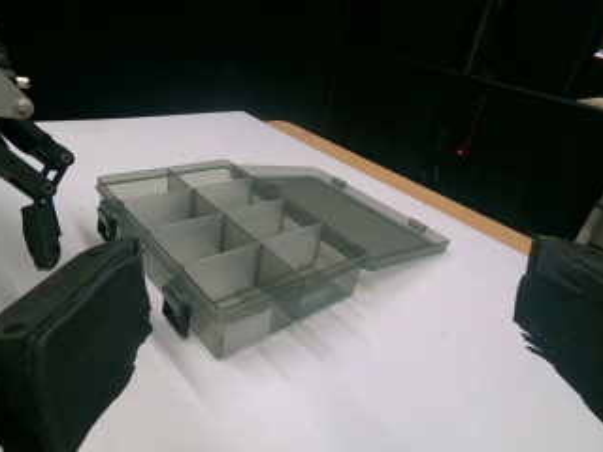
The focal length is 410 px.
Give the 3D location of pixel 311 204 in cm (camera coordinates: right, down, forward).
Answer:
(1.1, -2.3, 44.1)

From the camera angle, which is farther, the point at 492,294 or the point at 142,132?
the point at 142,132

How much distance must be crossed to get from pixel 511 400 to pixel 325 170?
0.36 metres

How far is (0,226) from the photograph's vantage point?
0.32 metres

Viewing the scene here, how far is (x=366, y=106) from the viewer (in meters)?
1.85

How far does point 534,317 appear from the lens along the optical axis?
89mm

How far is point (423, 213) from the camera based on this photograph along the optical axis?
0.48 metres

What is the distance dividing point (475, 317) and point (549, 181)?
5.240 ft

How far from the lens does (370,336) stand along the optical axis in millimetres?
289

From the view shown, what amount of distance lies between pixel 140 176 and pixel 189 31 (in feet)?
2.27

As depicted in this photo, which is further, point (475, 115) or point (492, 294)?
point (475, 115)

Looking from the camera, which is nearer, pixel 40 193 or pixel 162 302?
pixel 40 193

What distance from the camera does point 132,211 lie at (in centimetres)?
32.3

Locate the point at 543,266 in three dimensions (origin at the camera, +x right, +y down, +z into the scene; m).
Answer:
(0.051, 0.008, 0.086)

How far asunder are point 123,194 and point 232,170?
0.11 metres

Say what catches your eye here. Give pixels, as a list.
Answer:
- box [228,247]

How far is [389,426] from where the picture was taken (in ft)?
0.75

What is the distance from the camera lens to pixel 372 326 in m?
0.30
